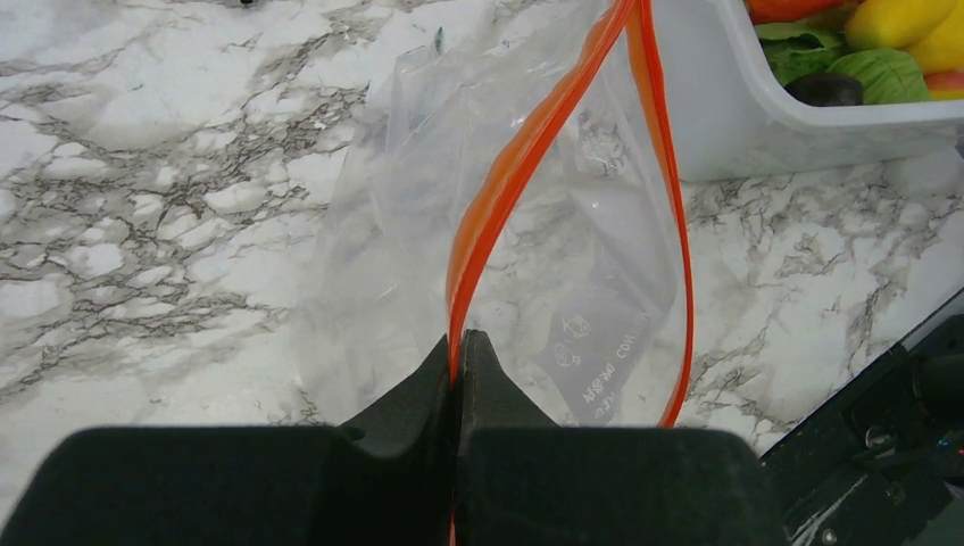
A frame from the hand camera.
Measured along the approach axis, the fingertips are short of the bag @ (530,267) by 175 millimeters.
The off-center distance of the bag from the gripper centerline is 43 millimeters right.
